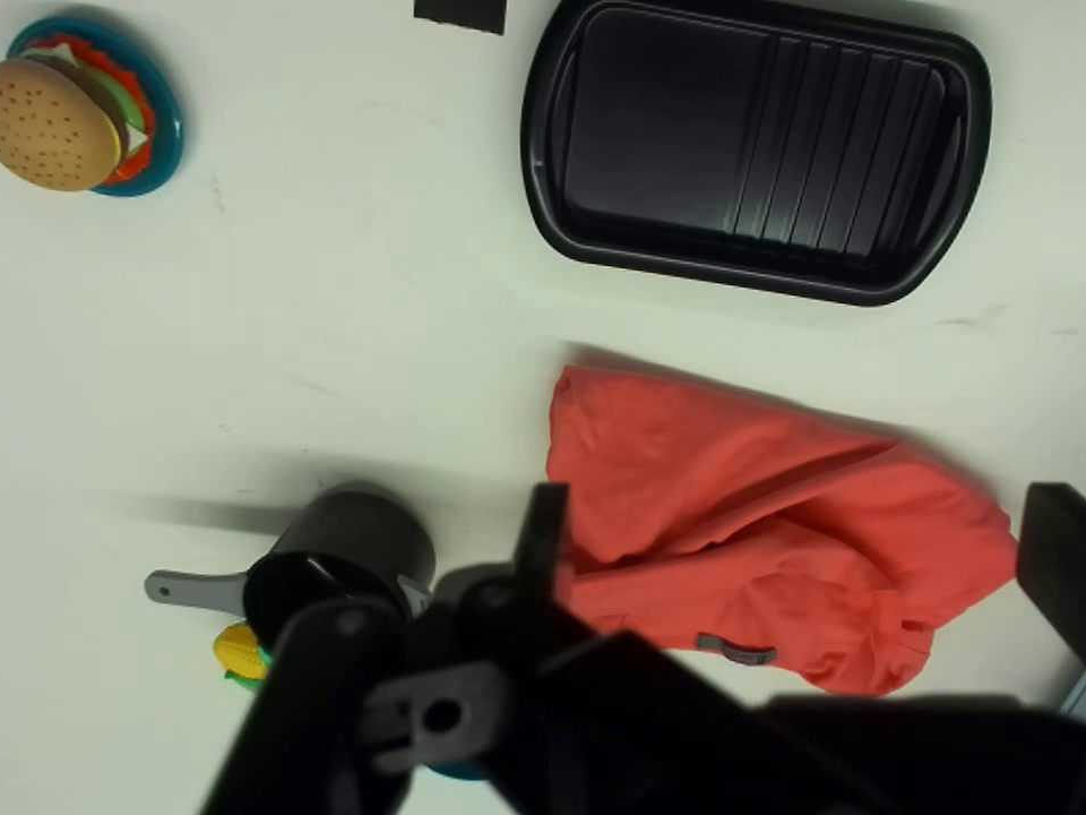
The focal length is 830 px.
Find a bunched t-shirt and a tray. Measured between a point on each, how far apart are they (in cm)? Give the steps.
Bunched t-shirt: pixel (767, 511), depth: about 54.5 cm
Tray: pixel (746, 142), depth: about 47.5 cm
Offset across the image: about 22.1 cm
Depth offset = 54.5 - 47.5 = 7.0 cm
Distance = sqrt(offset across the image^2 + depth offset^2) = sqrt(22.1^2 + 7.0^2) = 23.2 cm
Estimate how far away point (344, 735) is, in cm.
8.9
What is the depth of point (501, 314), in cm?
54.2
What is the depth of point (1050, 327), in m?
0.53
